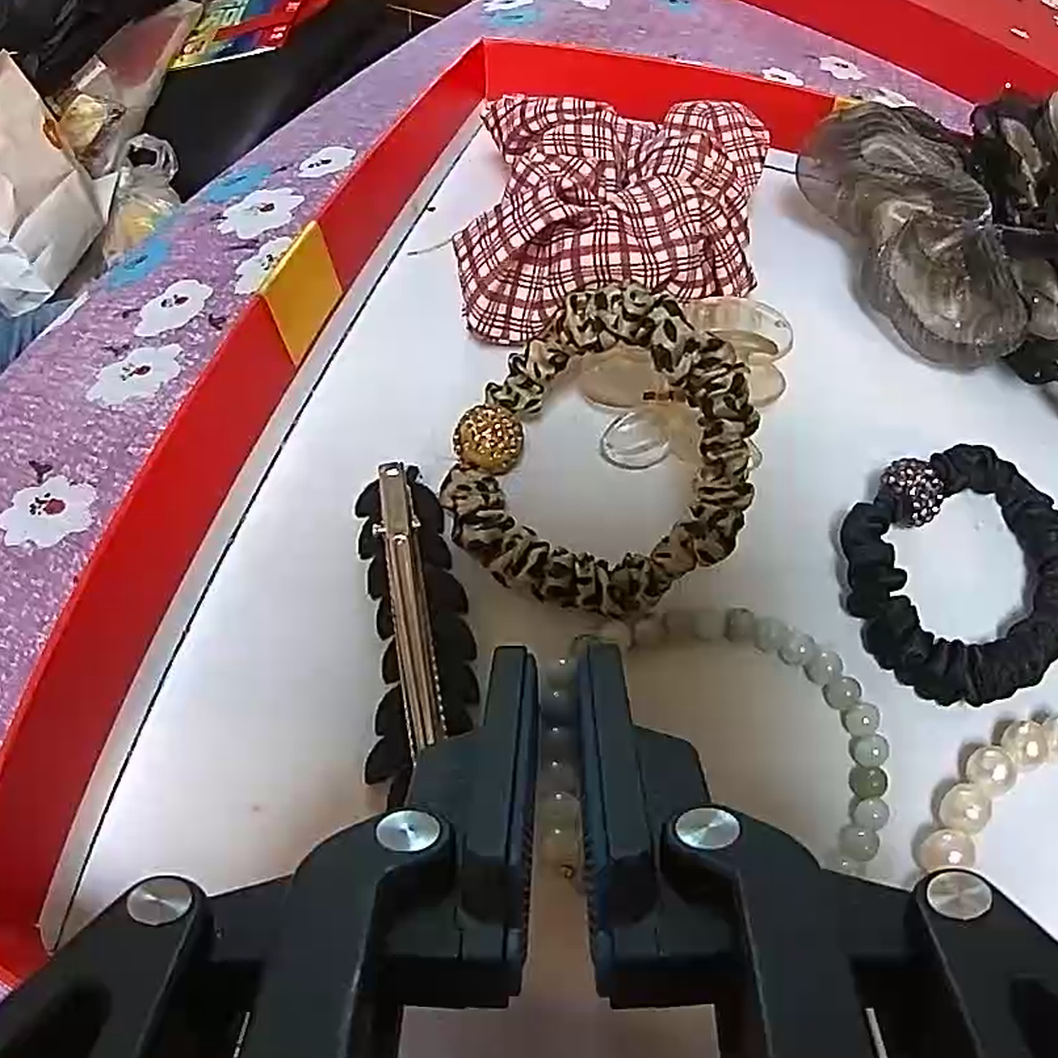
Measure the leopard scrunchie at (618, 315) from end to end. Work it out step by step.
Actual span ≈ 5.5 cm
Endpoints: (510, 587), (719, 339)
Span in pixels = √((719 - 510)² + (587 - 339)²) = 324 px
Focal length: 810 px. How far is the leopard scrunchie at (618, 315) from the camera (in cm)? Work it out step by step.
Distance from the camera = focal length × actual span / span in pixels = 810 × 5.5 / 324 = 13.8 cm
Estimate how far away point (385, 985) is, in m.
0.062
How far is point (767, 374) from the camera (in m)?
0.171
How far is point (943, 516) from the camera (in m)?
0.153
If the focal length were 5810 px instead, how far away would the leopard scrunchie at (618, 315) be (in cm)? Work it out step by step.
Distance from the camera = focal length × actual span / span in pixels = 5810 × 5.5 / 324 = 98.6 cm
